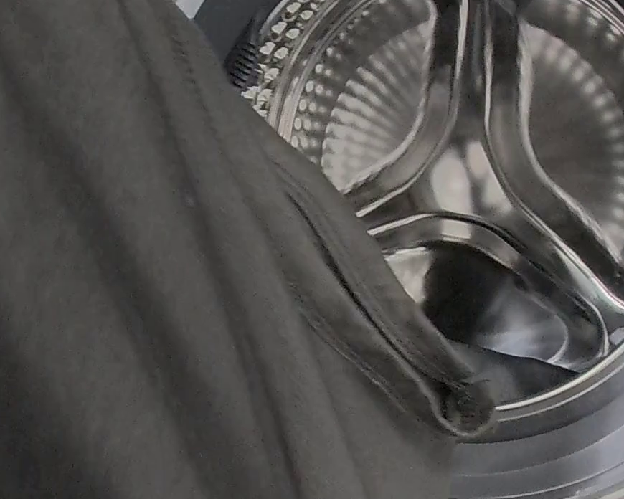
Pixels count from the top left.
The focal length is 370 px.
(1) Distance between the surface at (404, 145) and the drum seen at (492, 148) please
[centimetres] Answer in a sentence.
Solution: A string stretched from the surface at (404, 145) to the drum seen at (492, 148) would measure 9.7 cm.
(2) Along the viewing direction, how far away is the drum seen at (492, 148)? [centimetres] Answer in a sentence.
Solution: The distance from the camera to the drum seen at (492, 148) is 40.4 cm.
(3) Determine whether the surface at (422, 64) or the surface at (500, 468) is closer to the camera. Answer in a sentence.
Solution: Checking the surface at (422, 64) against the surface at (500, 468), the one with less depth is the surface at (500, 468).
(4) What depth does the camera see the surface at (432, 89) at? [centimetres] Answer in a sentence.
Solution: The surface at (432, 89) appears at a camera distance of 43.0 cm.
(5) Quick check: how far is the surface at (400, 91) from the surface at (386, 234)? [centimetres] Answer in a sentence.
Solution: Going straight from the surface at (400, 91) to the surface at (386, 234) covers 17.0 cm.
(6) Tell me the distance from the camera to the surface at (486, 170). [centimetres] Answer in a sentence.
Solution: In camera coordinates, the surface at (486, 170) has a depth of 40.9 cm.
